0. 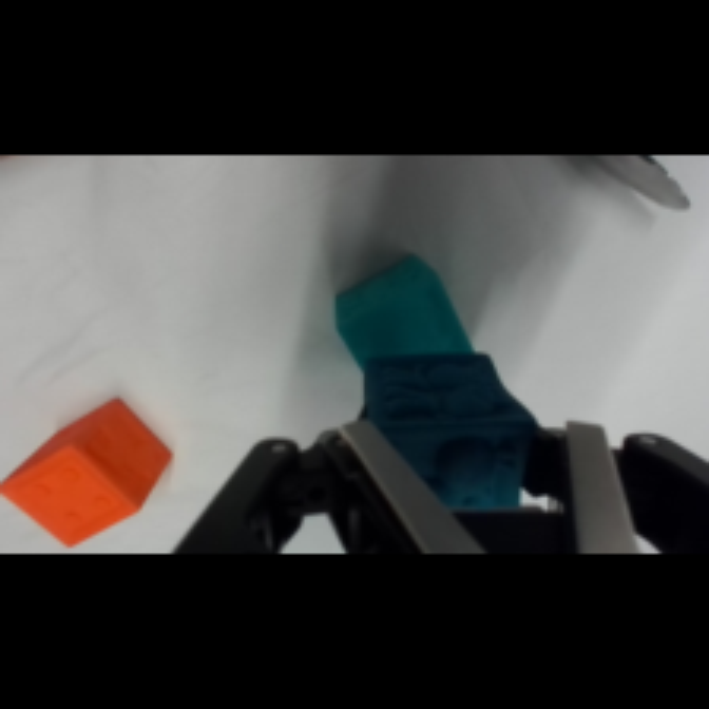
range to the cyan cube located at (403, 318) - 182 mm
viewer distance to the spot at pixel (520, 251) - 224 mm
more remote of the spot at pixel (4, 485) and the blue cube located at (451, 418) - the spot at pixel (4, 485)
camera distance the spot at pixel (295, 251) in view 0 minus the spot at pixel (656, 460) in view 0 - 116 mm
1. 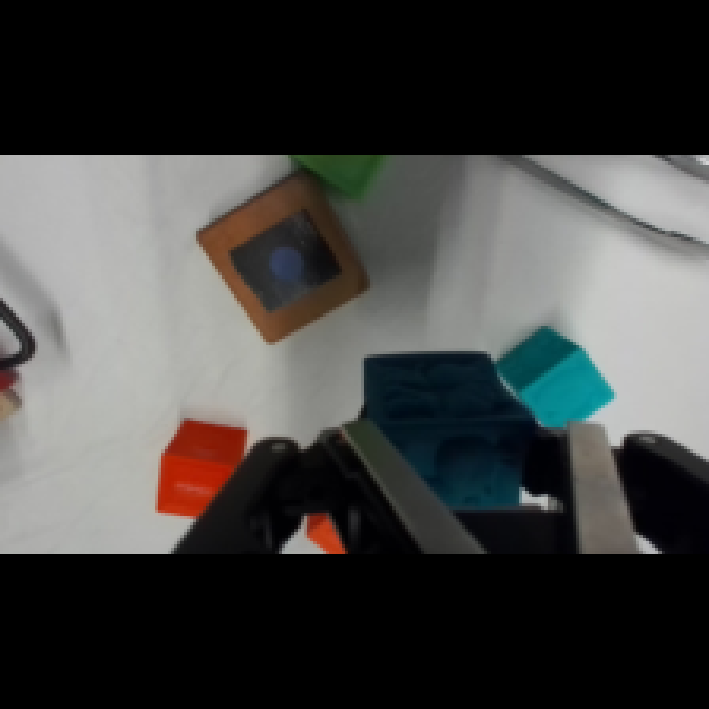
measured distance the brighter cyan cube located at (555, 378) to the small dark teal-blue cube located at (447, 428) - 203 mm
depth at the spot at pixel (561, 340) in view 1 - 298 mm
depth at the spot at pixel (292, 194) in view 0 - 206 mm
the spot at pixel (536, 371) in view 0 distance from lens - 254 mm
